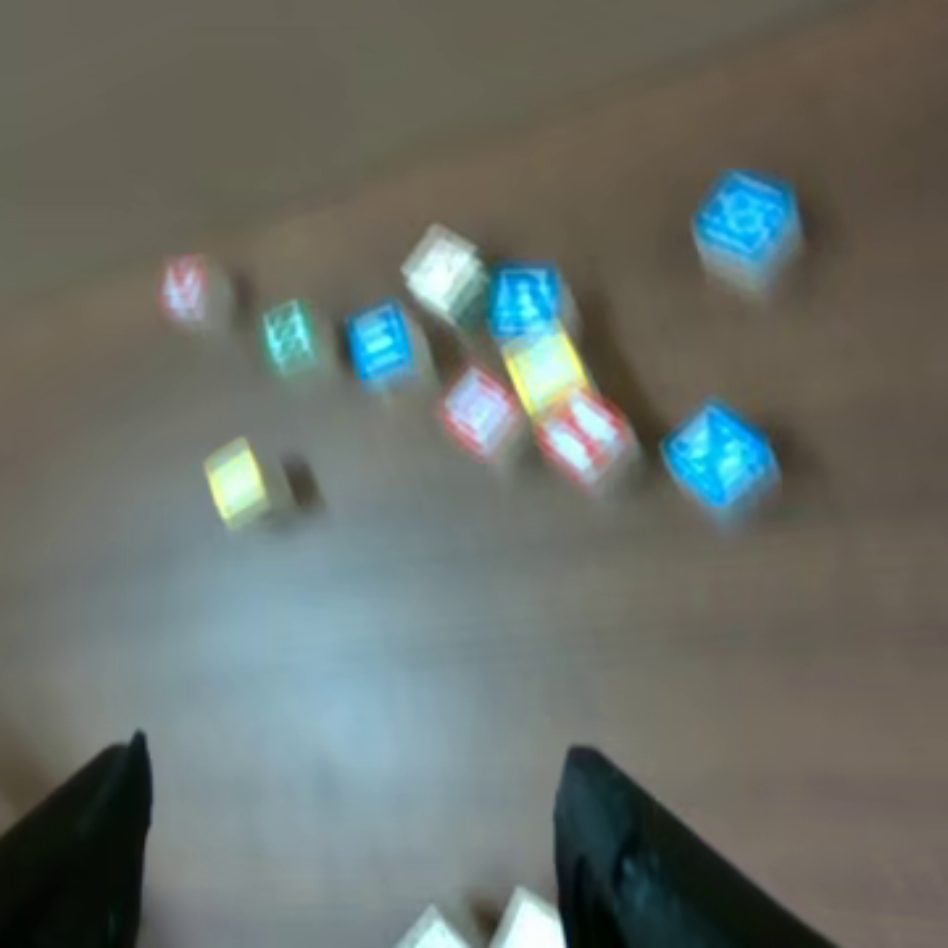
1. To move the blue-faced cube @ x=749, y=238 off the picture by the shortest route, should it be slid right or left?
right
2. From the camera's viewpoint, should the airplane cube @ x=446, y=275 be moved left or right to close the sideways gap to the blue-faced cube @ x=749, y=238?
right
